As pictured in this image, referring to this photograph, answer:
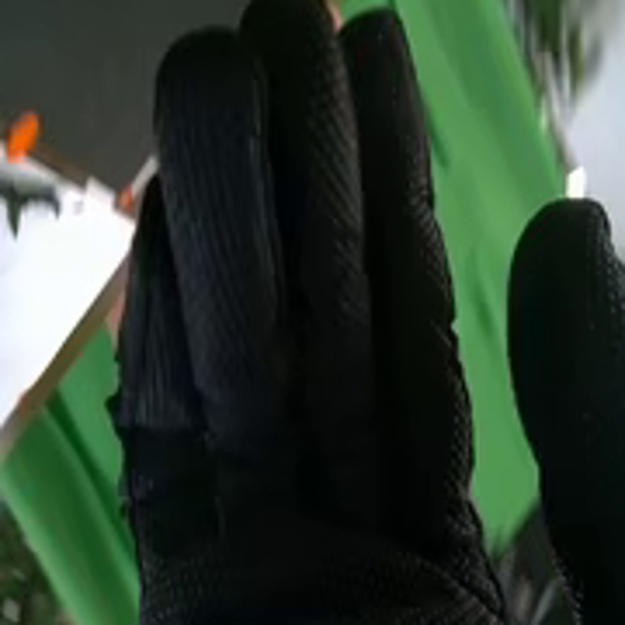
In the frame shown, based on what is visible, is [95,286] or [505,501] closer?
[95,286]

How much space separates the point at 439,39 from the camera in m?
1.377

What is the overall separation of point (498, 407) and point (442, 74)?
69.3 cm

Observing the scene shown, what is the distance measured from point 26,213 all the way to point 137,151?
0.273ft

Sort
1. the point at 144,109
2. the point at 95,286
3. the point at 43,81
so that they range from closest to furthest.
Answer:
1. the point at 43,81
2. the point at 144,109
3. the point at 95,286

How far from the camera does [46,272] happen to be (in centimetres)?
31.7

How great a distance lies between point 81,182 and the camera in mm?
277

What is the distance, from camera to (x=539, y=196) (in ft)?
4.596

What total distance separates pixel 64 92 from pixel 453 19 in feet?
4.645

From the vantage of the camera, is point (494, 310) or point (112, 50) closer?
point (112, 50)

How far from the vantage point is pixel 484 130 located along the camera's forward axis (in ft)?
4.547

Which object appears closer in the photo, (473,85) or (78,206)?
(78,206)

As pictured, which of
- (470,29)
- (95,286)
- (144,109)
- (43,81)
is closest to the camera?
(43,81)

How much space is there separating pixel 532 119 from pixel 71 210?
1.496 m

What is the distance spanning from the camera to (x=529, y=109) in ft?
4.548

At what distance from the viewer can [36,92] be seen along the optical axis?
20.0 cm

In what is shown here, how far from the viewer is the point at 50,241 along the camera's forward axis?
0.966 feet

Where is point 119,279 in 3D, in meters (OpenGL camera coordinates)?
(-0.219, 0.021, -0.443)

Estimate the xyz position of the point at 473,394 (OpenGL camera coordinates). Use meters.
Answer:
(0.576, -0.165, -1.400)

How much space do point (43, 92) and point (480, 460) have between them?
1470mm

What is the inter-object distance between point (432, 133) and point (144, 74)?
4.132 ft

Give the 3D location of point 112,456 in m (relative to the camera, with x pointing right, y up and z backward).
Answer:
(-0.648, -0.263, -1.256)

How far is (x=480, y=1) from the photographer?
137.8 centimetres
